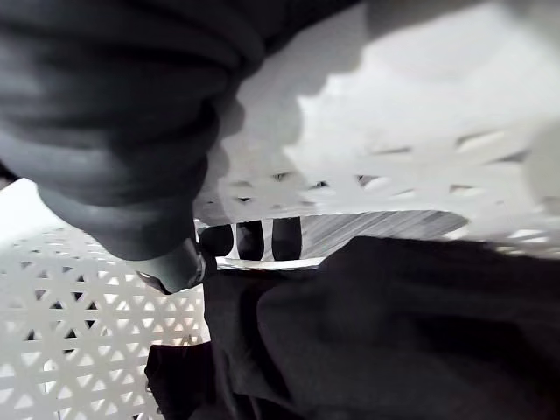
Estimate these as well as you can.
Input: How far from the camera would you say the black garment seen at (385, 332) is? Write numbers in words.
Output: ten centimetres
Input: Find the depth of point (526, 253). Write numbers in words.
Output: nine centimetres
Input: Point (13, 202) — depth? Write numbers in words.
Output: nine centimetres
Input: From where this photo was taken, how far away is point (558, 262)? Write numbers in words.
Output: eight centimetres
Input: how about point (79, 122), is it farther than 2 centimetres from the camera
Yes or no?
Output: yes
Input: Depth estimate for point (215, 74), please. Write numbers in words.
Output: four centimetres
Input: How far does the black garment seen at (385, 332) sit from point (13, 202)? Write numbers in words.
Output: fourteen centimetres
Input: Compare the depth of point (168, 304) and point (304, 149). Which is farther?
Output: point (168, 304)
